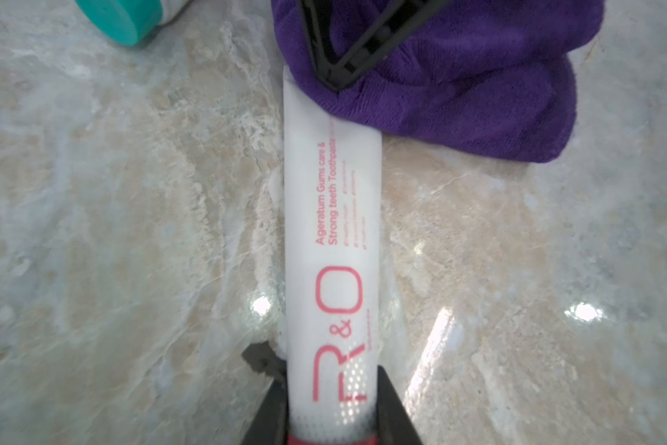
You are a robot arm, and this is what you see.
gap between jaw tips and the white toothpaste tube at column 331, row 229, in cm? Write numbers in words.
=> Five centimetres.
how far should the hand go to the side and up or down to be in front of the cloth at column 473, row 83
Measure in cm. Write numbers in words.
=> Right seven centimetres, up eight centimetres.
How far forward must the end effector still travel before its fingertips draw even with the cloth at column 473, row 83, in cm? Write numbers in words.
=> Eight centimetres.
